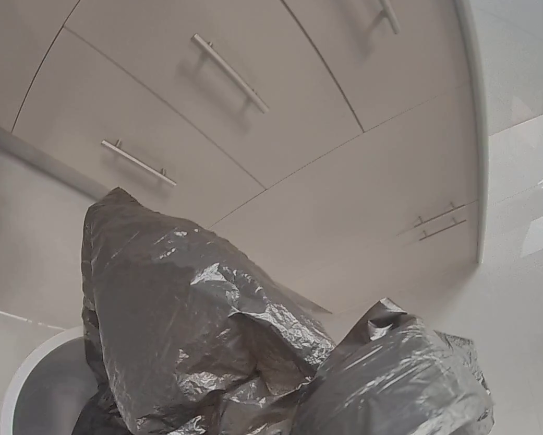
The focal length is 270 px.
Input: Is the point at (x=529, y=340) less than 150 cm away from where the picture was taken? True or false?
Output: true
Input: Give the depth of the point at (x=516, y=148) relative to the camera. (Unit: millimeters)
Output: about 1013 mm
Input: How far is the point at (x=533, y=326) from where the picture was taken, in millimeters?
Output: about 637 mm
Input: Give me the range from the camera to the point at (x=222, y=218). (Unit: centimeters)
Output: about 62.6 cm
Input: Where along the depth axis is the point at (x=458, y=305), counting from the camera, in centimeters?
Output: about 84.9 cm
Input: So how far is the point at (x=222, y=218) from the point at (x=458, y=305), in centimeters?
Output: about 90.6 cm
